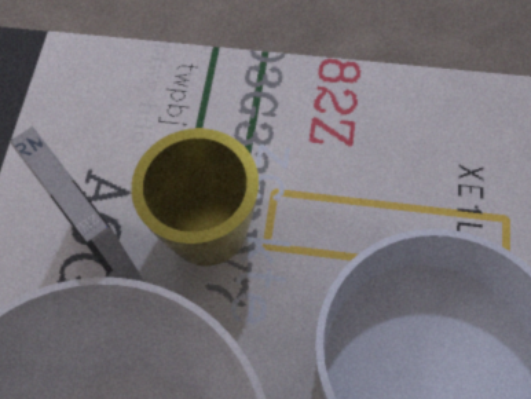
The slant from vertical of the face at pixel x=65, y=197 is 89 deg.
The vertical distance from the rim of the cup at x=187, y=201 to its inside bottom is 3.9 centimeters.
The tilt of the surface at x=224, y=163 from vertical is 8 deg.
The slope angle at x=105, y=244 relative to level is 90 deg.
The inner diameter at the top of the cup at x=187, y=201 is 3.9 centimeters.
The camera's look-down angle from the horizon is 65 deg.
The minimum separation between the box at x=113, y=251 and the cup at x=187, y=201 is 1.1 centimeters.
